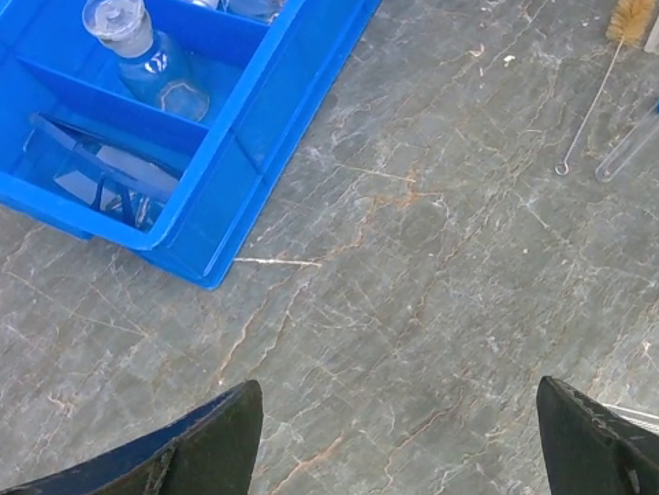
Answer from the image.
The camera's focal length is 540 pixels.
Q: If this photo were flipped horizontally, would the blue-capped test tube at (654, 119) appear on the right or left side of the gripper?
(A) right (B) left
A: (B) left
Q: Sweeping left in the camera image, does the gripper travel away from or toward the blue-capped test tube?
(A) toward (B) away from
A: (B) away from
